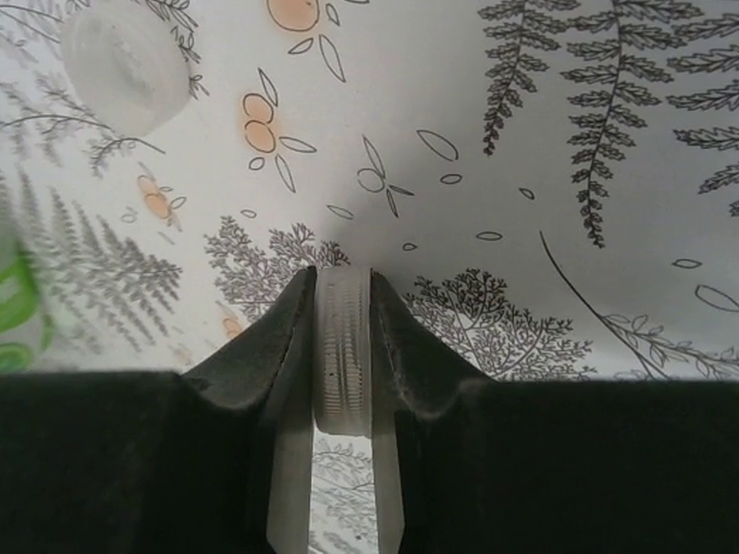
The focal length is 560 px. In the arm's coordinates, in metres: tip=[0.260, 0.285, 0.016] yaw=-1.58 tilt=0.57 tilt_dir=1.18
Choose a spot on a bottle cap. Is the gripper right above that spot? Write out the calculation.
Bottle cap: at (344, 371)
Where the gripper would land: (351, 273)
Gap right in the image: about 0.014 m
Gap up in the image: about -0.001 m
Image right, in the arm's axes = (cos(yaw), sin(yaw)) = (cos(-1.58), sin(-1.58)) = (-0.009, -1.000)
Image up, in the arm's axes = (-sin(yaw), cos(yaw)) = (1.000, -0.009)
Move = gap right * image right + gap up * image up = 0.014 * (-0.009, -1.000) + (-0.001) * (1.000, -0.009) = (-0.001, -0.014) m
Goal = tip + move = (0.260, 0.285) + (-0.001, -0.014) = (0.259, 0.271) m
Distance to move = sqrt((-0.001)^2 + (-0.014)^2) = 0.014 m
Lined up (within 0.02 m)? 0.014 < 0.02, so yes
